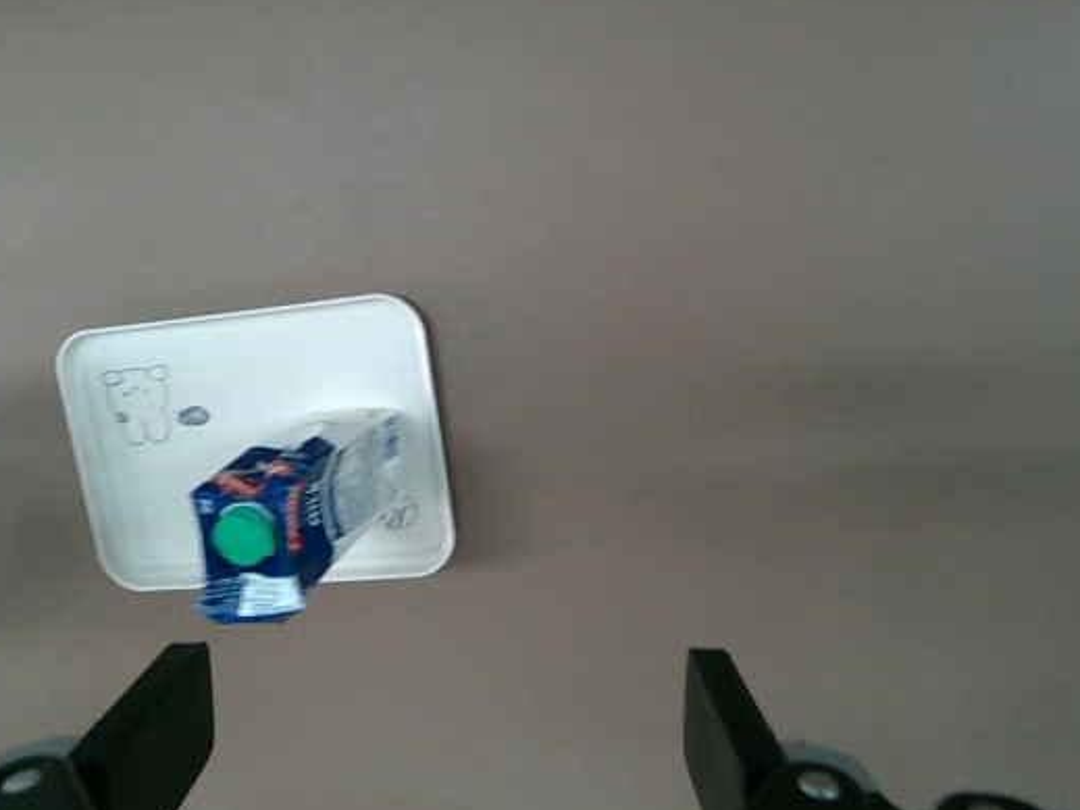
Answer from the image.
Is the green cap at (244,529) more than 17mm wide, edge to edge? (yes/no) Yes
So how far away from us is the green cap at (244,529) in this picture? 440mm
